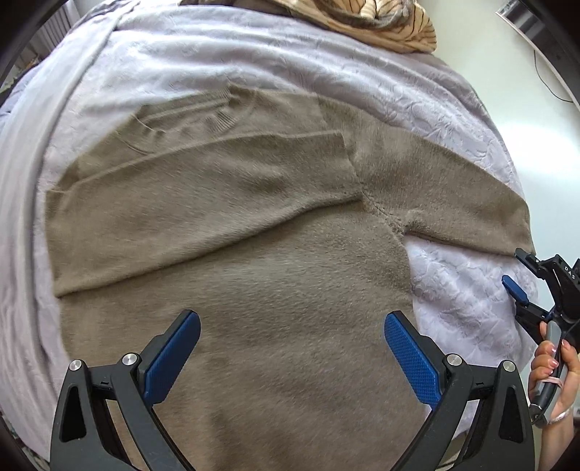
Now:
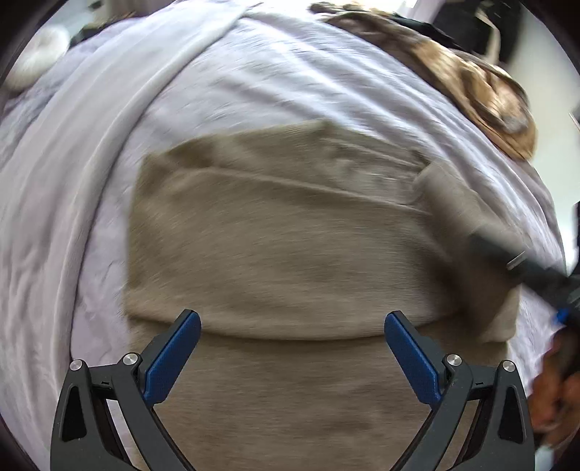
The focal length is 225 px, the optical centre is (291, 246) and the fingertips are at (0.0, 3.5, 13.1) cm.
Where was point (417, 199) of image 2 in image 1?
[224, 128]
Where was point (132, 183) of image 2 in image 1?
[43, 215]
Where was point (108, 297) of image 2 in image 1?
[48, 292]
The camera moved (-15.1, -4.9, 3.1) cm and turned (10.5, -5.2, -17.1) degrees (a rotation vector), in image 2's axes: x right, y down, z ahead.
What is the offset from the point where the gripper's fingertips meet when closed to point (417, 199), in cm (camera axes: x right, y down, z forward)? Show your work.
Match in image 1: (224, 128)
Lens distortion: too large to triangulate
Depth by eye ≈ 21.0 cm
Right of the camera ≈ 13.5 cm
Down from the camera ≈ -5.0 cm
From the fingertips = (right, down, depth) - fingertips = (13.5, -5.0, 21.0) - (0.0, 3.5, 13.1) = (13.5, -8.5, 7.9) cm
Is that point where the fingertips would close? no
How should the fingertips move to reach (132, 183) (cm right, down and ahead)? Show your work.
Match in image 1: (43, 215)
Lens distortion: too large to triangulate
Depth by eye ≈ 18.3 cm
Right of the camera ≈ -16.5 cm
Down from the camera ≈ -6.6 cm
From the fingertips = (right, down, depth) - fingertips = (-16.5, -6.6, 18.3) - (0.0, 3.5, 13.1) = (-16.5, -10.1, 5.2) cm
Is that point where the fingertips would close? no
